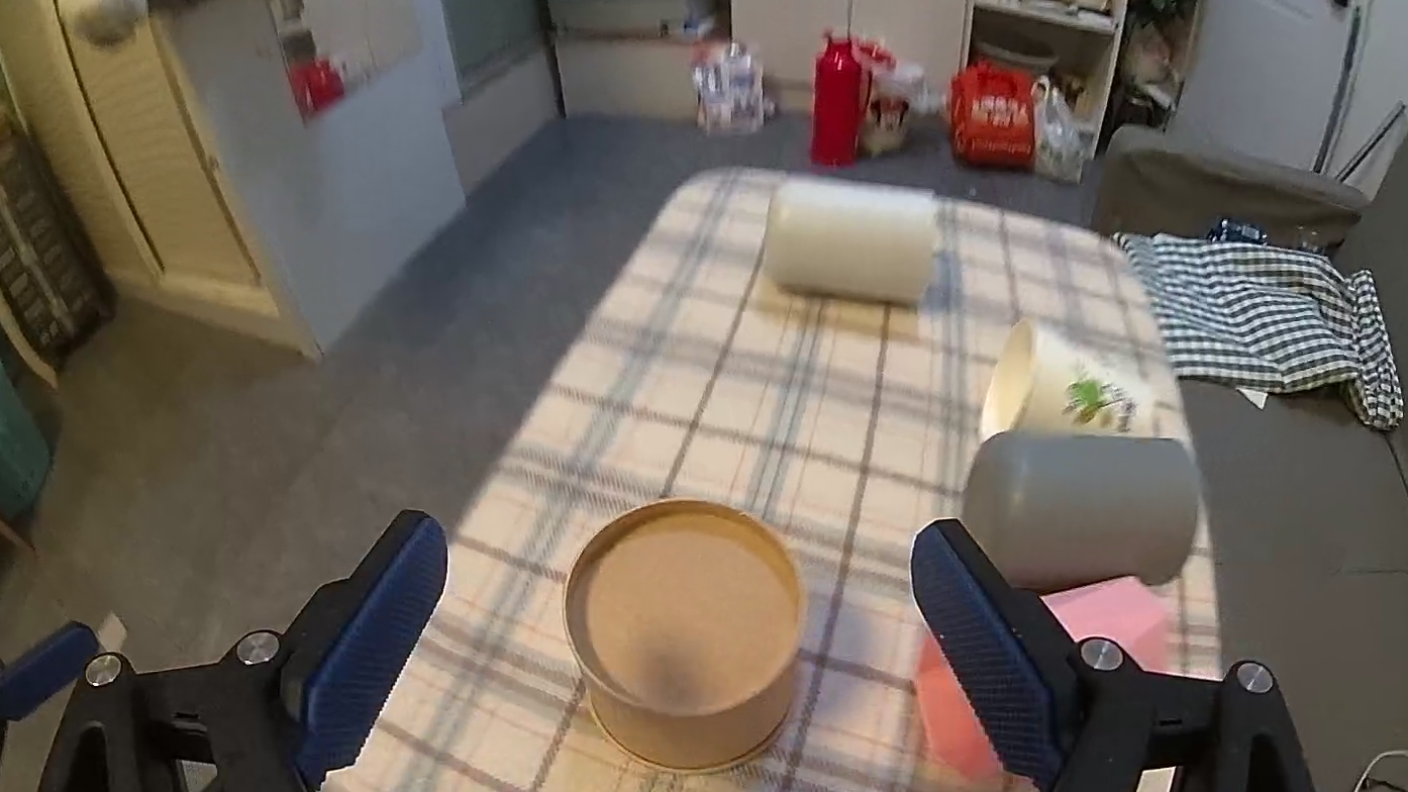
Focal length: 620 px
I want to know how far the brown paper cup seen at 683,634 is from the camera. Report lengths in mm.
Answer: From the viewpoint of this photo, the brown paper cup seen at 683,634 is 170 millimetres away.
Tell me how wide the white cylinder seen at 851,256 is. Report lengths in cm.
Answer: Width-wise, the white cylinder seen at 851,256 comes in at 7.3 centimetres.
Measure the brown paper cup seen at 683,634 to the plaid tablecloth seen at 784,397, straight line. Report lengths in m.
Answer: distance from the brown paper cup seen at 683,634 to the plaid tablecloth seen at 784,397 is roughly 0.186 metres
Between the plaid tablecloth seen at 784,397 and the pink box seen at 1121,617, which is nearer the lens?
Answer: When the pink box seen at 1121,617 and the plaid tablecloth seen at 784,397 are compared by distance to the camera, the closer is the pink box.
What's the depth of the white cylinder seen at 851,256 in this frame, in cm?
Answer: In camera coordinates, the white cylinder seen at 851,256 has a depth of 36.0 centimetres.
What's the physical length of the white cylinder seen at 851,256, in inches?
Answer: The estimate for the length of the white cylinder seen at 851,256 is 4.1 inches.
